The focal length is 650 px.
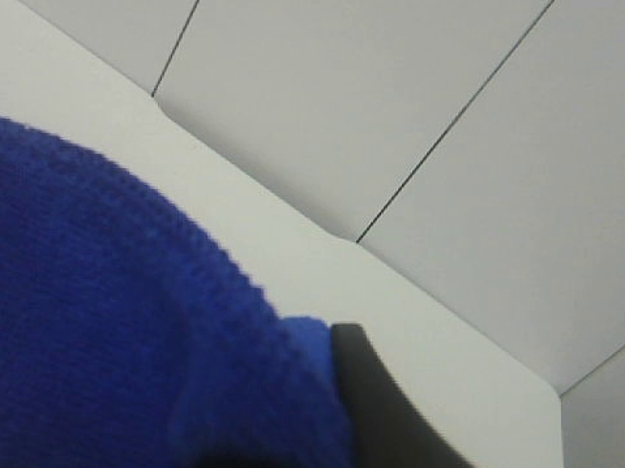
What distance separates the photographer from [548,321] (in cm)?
81.6

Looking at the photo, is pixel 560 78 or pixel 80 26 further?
pixel 80 26

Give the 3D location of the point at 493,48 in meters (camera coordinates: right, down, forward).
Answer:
(0.192, -0.197, 0.684)

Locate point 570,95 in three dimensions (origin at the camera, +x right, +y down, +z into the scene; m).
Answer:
(0.270, -0.145, 0.677)

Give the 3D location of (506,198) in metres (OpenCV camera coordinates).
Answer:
(0.227, -0.041, 0.760)

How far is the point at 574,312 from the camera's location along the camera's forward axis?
0.795 metres

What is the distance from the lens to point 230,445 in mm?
79

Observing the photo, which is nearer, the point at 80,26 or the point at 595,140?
the point at 595,140

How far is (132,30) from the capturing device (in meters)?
0.840

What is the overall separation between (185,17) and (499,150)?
412 millimetres

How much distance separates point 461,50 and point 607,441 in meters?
0.508

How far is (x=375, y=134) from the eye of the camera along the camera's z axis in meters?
0.783

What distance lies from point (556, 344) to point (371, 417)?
807mm

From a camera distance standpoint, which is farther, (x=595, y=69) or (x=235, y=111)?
(x=235, y=111)

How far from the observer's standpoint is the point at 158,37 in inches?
32.63

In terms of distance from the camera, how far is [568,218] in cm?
74.2

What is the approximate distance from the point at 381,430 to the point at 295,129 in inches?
29.70

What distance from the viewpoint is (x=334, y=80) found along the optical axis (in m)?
0.767

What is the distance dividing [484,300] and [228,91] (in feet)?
1.389

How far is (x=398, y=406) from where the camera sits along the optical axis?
0.291 feet

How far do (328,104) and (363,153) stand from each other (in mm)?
74
